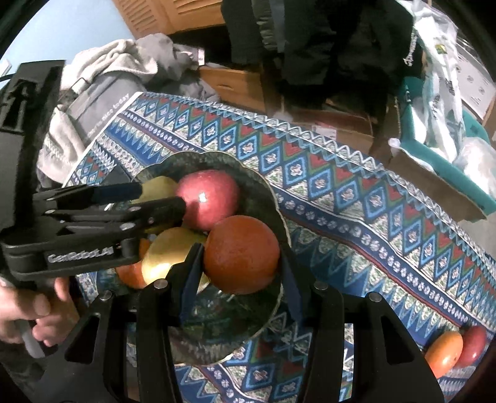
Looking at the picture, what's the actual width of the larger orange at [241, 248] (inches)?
1.6
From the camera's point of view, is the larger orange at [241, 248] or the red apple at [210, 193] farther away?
red apple
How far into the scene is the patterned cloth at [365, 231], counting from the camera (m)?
0.154
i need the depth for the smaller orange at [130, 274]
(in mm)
175
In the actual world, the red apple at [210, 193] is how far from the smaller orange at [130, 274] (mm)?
130
